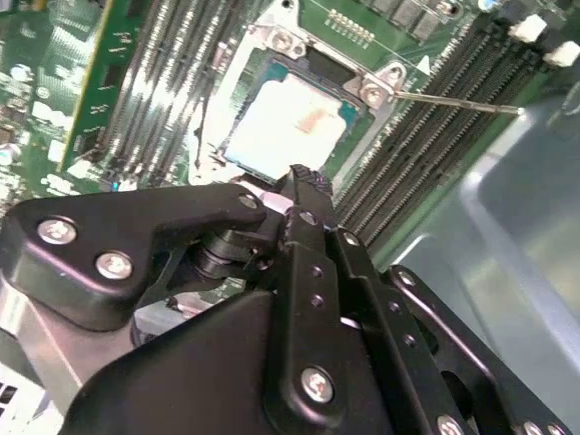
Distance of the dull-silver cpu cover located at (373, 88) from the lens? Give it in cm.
approx. 17.8 cm

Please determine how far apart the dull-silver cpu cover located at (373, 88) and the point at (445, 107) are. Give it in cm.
approx. 3.7 cm

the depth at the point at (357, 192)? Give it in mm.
approx. 212 mm

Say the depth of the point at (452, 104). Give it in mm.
approx. 187 mm

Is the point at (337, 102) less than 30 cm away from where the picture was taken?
yes

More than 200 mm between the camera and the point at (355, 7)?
no

